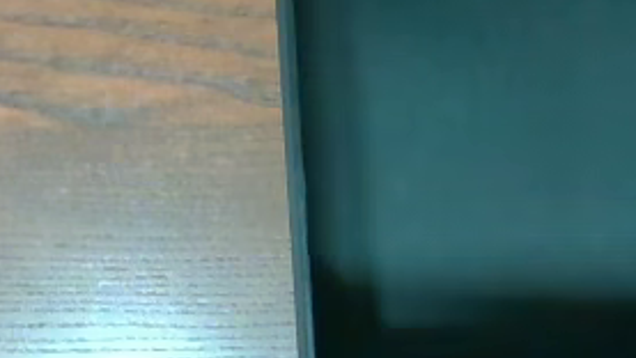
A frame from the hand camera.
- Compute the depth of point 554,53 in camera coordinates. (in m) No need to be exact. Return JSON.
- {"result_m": 0.29}
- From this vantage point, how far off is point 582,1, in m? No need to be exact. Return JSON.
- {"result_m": 0.29}
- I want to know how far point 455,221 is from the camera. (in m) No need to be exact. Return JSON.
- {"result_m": 0.30}
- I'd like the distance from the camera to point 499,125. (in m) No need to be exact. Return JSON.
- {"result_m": 0.30}
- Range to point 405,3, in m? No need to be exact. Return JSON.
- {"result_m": 0.29}
